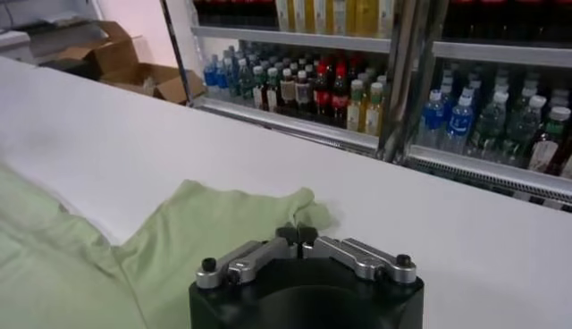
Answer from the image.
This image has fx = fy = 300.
Work out how far point (200, 189) is from point (147, 275). (in centimetres) Just the number. 9.3
Work out how far point (187, 257) is from point (485, 213). (in centimetres) Just the number. 23.5
Work out how far point (161, 293) is from point (64, 176). (in centimetres) Just the number. 22.0
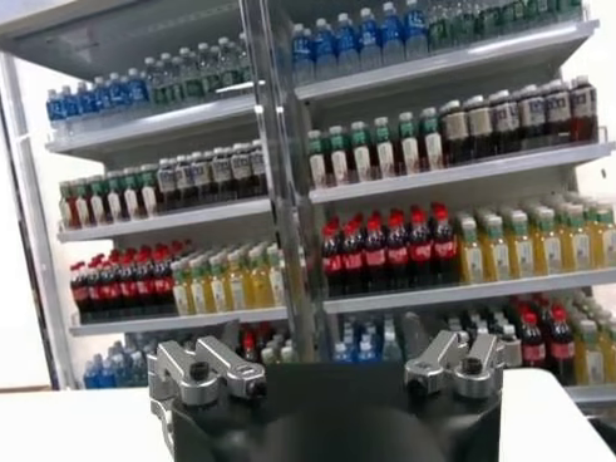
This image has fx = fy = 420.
Work out how far point (614, 231) is from point (586, 123). (in centimetres) Just the number. 31.4
Work out how far point (94, 332) is from point (262, 123). (in centimetres) Just the number. 99.9
Work out how far point (537, 417) is from point (80, 204). (in centimetres) Just the number. 159.4
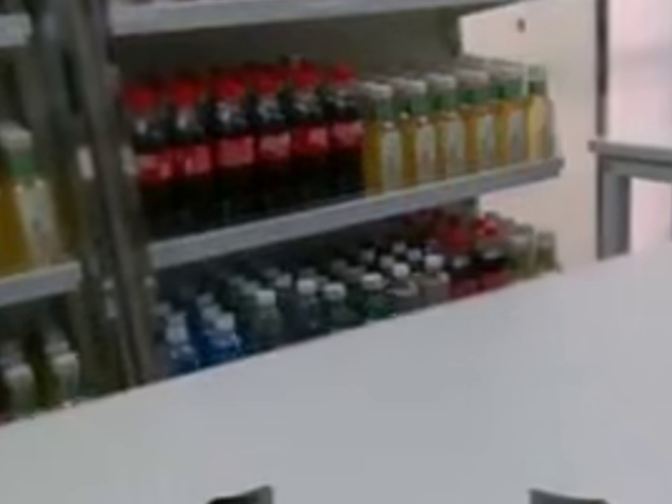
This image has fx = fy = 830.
Work out how far point (477, 244) is from point (99, 234). (in centimetres) Just the number. 76.3
Work out how far point (36, 226) is from point (470, 189). (in centimetres) Just the number. 78.8
Work out how far point (214, 211) is from point (372, 399). (in centimetres) Just the number. 86.6
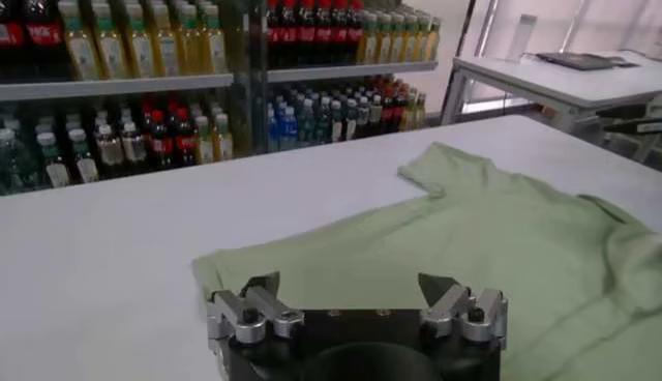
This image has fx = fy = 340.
Work out how far point (222, 281) is from point (311, 214). (in centimetres) Just the number. 14.9
Work out how far point (561, 123) is from point (294, 96). (in centimetres) Just the number. 99.5
Work out how far point (504, 21) is from point (43, 69). (in centimetres) Just the number. 294.4
